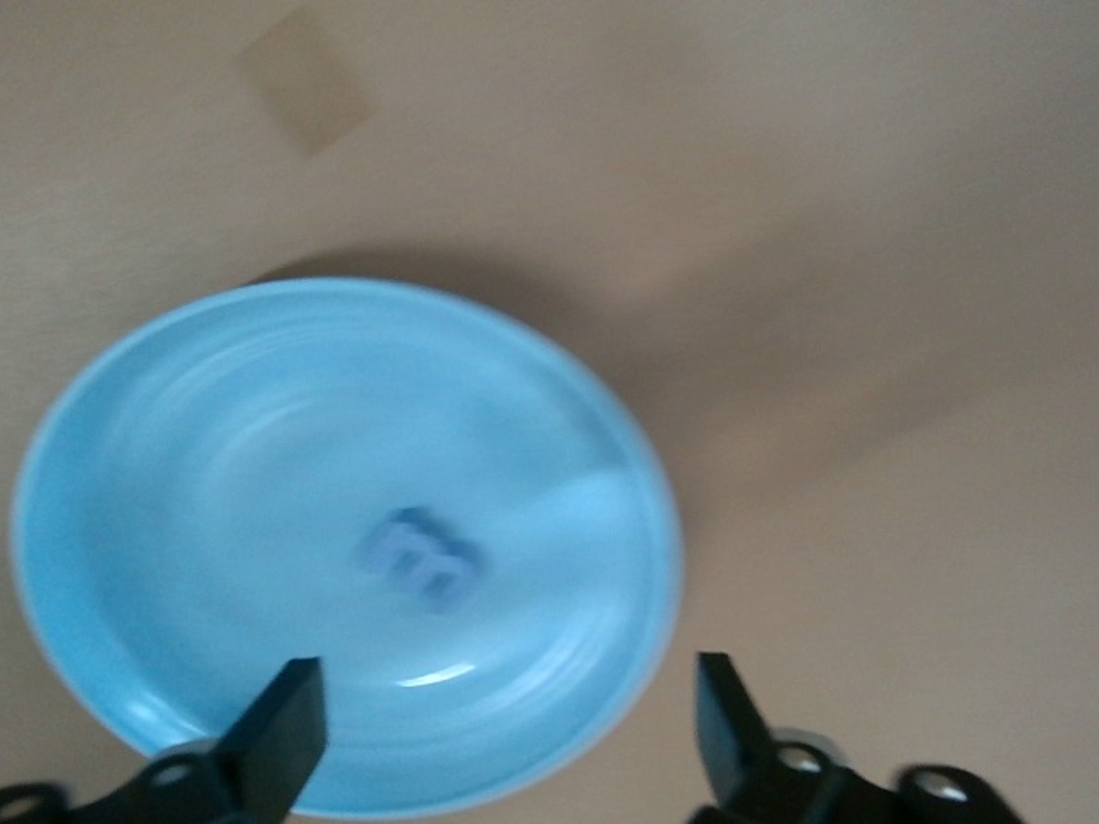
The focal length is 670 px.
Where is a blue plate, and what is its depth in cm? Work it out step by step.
Location: (189, 447)
Edge pixels: (41, 425), (658, 662)
Apparent size = sqrt((658 - 41)^2 + (662 - 425)^2) = 661 px
Real size ≈ 19.9 cm
Depth = focal length * real size / apparent size = 670 * 19.9 / 661 = 20.2 cm
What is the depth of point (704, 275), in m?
0.204
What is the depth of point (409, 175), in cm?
18.7
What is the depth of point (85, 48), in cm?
17.0
